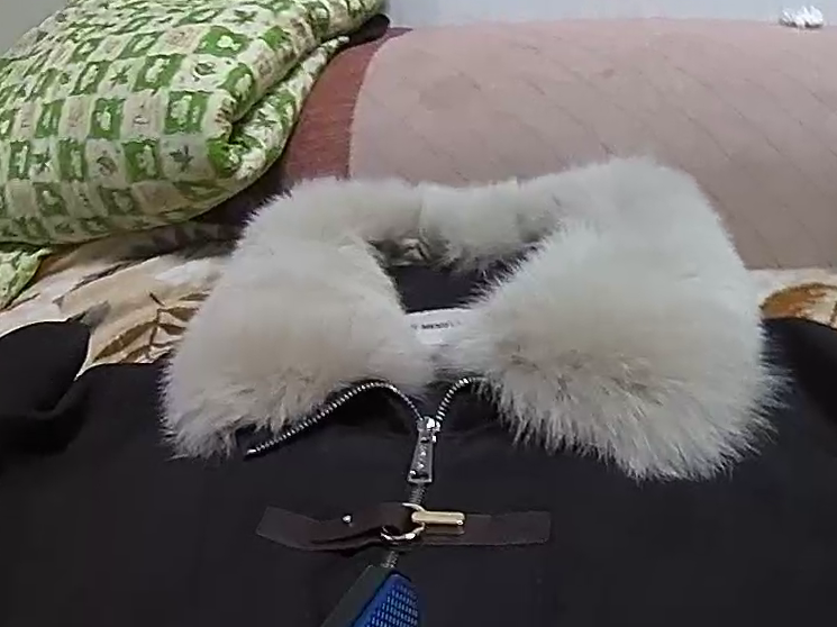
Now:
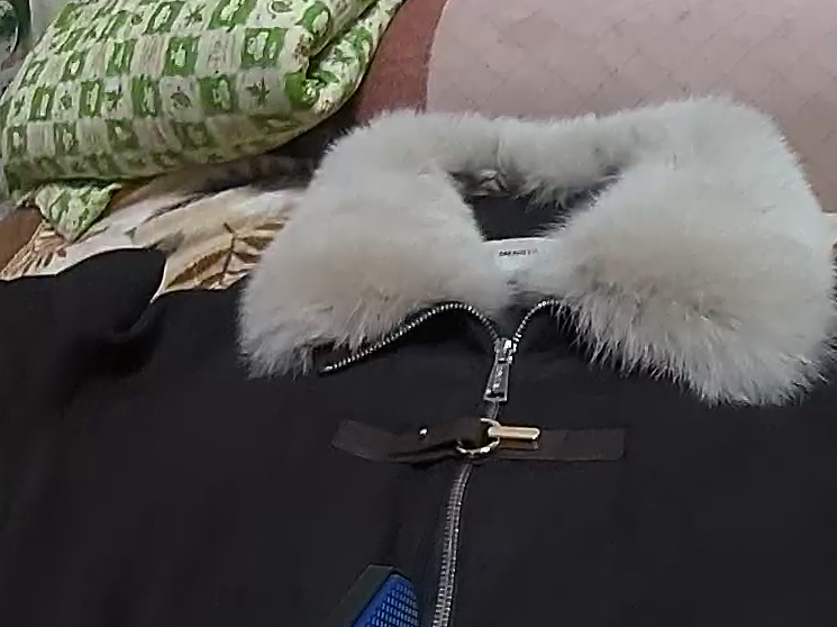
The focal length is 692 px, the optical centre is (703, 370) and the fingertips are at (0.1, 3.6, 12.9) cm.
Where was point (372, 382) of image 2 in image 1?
[295, 466]
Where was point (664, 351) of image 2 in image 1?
[589, 427]
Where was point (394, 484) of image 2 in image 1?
[319, 572]
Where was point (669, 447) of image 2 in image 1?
[596, 529]
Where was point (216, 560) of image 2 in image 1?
out of view
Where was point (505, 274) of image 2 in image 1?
[426, 350]
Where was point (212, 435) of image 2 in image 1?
[138, 521]
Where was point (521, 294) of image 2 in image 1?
[443, 371]
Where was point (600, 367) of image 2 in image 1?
[524, 447]
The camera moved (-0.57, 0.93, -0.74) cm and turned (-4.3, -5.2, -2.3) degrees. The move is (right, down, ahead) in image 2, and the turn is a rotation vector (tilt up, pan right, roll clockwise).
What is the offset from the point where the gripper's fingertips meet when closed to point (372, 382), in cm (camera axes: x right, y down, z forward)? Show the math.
Match in image 1: (295, 466)
Lens distortion: too large to triangulate
Depth by eye ≈ 30.3 cm
Right of the camera ≈ -15.8 cm
Down from the camera ≈ 0.6 cm
From the fingertips = (right, down, depth) − fingertips = (-15.8, 0.6, 30.3) − (0.1, 3.6, 12.9) = (-15.9, -3.0, 17.4) cm
Between the fingers? no
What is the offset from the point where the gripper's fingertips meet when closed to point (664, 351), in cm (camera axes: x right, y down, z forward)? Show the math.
Match in image 1: (589, 427)
Lens distortion: small
Corrected for the turn = (589, 427) rotated by (4.3, 5.2, 2.3) degrees = (652, 371)
Shift in y = 371 − 351 = 20 px
Pixels from centre = 371 − 370 = 1 px
Depth = (focal length × move down − pixels from centre × move ahead) / shift = (692 × 0.93 − 1 × (-0.74)) / 20 = (643.56 − (-0.74)) / 20 = 644.3 / 20 = 32.2 cm
Right of the camera = (x − centre x) × depth / focal length = (664 − 703) × 32.2 / 692 = -1.8 cm
Down from the camera = (y − centre y) × depth / focal length = (351 − 370) × 32.2 / 692 = -0.9 cm
From the fingertips = (right, down, depth) − fingertips = (-1.8, -0.9, 32.2) − (0.1, 3.6, 12.9) = (-1.9, -4.5, 19.3) cm
Between the fingers? no
